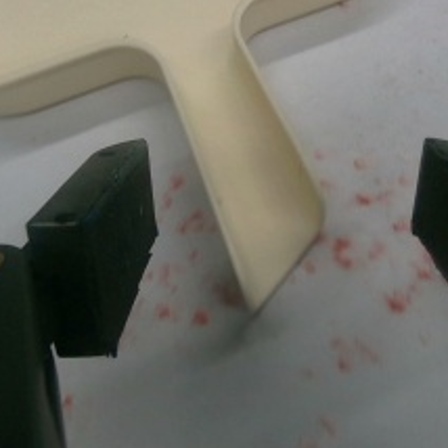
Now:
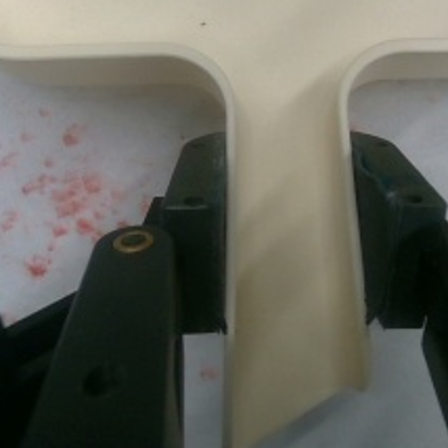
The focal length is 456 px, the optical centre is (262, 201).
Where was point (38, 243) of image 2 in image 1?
[400, 280]
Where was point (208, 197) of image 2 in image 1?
on the gripper
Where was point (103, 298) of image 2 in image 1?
on the gripper
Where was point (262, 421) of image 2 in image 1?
out of view
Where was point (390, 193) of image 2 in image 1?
on the gripper
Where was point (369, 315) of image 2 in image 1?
on the gripper
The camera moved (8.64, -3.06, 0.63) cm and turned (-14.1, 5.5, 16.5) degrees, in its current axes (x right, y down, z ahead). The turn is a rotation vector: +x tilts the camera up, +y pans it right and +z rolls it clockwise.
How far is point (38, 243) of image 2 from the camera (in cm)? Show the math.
Same point in image 1: (400, 280)
Lens distortion: small
With the camera's turn undone = (400, 280) rotated by (14.1, -5.5, -16.5) degrees = (354, 133)
Shift in x = 354 − 38 = 316 px
Pixels from centre = 354 − 262 = 92 px
Depth = (focal length × move right − pixels from centre × move ahead) / shift = (456 × 8.64 − 92 × 0.63) / 316 = (3939.84 − 57.96) / 316 = 3881.88 / 316 = 12.3 cm
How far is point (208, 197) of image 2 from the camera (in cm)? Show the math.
Same point in image 1: it moves with the camera, so can't triangulate
Depth by eye ≈ 7.8 cm
